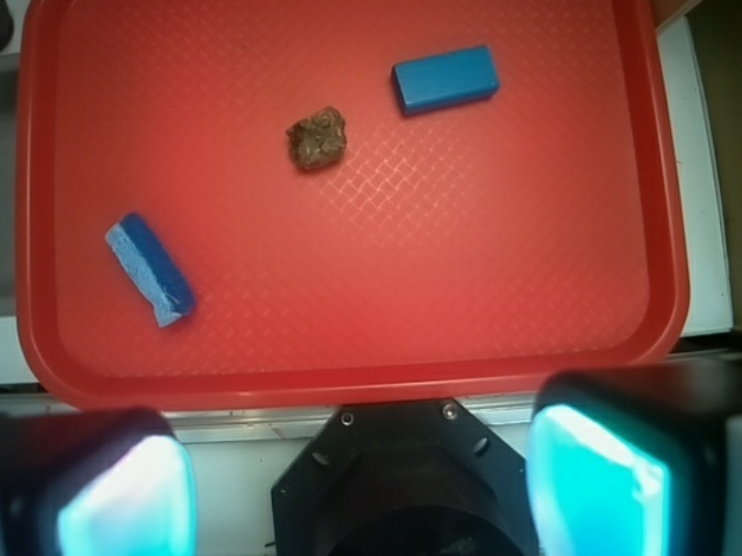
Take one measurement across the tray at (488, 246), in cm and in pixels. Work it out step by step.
Real size ≈ 41.9 cm
Opposite edges: (18, 180), (671, 145)
Size in the image = √((671 - 18)² + (180 - 145)²) = 654 px
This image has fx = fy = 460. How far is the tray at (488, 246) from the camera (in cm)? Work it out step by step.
Distance from the camera = focal length · real size / size in the image = 460 · 41.9 / 654 = 29.5 cm
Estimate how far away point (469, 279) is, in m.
0.292
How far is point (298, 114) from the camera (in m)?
0.298
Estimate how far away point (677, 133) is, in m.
0.309
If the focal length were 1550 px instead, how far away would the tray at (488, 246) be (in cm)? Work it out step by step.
Distance from the camera = focal length · real size / size in the image = 1550 · 41.9 / 654 = 99.3 cm
